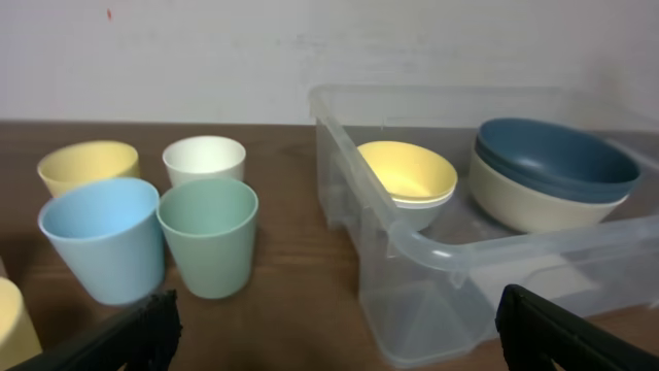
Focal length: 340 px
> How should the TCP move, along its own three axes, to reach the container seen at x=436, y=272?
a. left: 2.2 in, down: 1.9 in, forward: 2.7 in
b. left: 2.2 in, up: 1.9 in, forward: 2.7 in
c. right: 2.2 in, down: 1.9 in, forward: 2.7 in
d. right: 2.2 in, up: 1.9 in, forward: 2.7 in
c
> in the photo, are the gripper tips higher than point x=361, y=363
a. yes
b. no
a
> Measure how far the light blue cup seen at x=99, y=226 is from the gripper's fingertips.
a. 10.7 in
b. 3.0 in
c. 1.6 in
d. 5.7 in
a
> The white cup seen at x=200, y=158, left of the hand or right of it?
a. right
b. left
b
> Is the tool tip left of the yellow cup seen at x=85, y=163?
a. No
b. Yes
a
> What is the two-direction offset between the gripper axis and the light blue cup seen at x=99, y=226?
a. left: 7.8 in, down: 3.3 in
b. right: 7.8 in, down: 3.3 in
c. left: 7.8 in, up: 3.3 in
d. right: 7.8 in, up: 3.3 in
a
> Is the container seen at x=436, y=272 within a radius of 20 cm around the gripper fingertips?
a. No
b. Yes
b
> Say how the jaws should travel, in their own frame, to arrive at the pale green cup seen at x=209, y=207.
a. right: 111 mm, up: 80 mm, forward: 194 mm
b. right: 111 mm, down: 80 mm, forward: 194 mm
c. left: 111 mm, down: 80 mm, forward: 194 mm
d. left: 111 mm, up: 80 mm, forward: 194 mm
c
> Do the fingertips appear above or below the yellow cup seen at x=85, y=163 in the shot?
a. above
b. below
b
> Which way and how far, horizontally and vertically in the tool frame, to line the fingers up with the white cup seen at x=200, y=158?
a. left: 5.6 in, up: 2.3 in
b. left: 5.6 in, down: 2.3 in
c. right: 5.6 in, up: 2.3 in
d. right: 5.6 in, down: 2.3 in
b
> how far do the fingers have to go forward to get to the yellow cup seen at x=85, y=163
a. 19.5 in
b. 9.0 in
b
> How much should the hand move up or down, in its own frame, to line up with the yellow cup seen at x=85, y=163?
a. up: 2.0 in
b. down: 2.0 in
b
